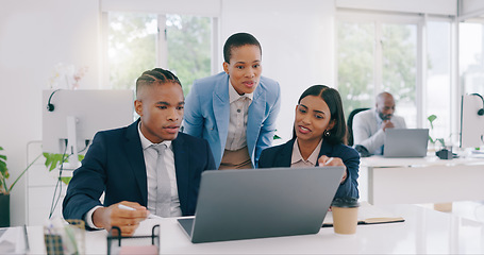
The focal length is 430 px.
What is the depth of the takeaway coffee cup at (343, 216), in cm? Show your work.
Edge pixels: (345, 198), (345, 234)
Real size ≈ 9.8 cm
Size in pixels = 234 − 198 = 36 px
Depth = focal length × real size ÷ size in pixels = 430 × 9.8 ÷ 36 = 117.1 cm
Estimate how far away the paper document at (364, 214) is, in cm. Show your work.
Edge pixels: (322, 224), (405, 219)
Real size ≈ 26.0 cm
Size in pixels = √((405 − 322)² + (224 − 219)²) = 83 px
Depth = focal length × real size ÷ size in pixels = 430 × 26.0 ÷ 83 = 134.7 cm
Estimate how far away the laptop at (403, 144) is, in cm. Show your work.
Edge pixels: (384, 143), (428, 143)
Real size ≈ 34.4 cm
Size in pixels = 428 − 384 = 44 px
Depth = focal length × real size ÷ size in pixels = 430 × 34.4 ÷ 44 = 336.2 cm
